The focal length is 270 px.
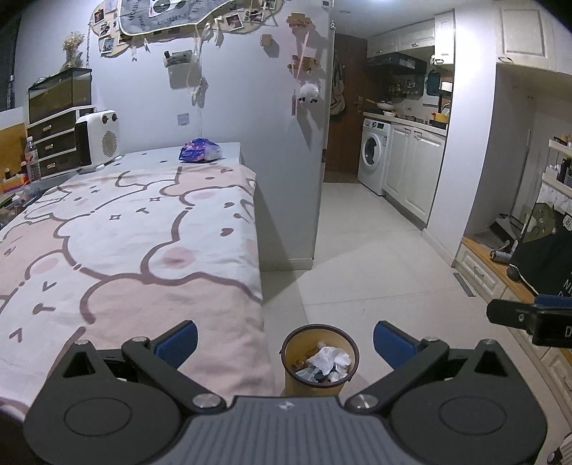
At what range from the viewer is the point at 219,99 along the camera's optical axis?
1.028 m

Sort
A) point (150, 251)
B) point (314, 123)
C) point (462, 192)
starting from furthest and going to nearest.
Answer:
point (462, 192) → point (314, 123) → point (150, 251)

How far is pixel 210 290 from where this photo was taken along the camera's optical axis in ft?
0.902

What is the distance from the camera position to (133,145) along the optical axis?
1.066m

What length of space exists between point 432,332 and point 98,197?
1493 mm

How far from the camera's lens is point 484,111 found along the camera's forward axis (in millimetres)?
1135

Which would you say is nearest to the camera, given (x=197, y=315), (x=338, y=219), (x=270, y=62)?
(x=197, y=315)

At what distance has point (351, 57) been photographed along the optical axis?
100.91 inches

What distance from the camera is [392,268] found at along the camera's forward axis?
166.7 centimetres

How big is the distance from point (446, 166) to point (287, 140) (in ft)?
4.233

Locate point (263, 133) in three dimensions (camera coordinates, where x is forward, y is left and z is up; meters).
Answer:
(1.152, 0.104, 0.602)

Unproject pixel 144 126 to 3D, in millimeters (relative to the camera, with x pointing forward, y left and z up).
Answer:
(1028, 672, 645)

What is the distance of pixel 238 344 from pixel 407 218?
8.206ft

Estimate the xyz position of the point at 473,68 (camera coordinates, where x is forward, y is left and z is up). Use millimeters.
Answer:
(1082, -1255, 1286)

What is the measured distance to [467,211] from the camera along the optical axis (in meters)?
1.493

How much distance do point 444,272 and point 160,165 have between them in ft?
5.919

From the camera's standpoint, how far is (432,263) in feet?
5.673

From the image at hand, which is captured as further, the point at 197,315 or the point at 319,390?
the point at 319,390

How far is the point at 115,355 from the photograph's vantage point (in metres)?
0.085

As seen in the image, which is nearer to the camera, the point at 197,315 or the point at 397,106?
the point at 197,315

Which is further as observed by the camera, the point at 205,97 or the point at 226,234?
the point at 205,97

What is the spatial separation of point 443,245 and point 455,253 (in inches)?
6.02

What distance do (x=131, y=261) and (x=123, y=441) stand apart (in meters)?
0.326
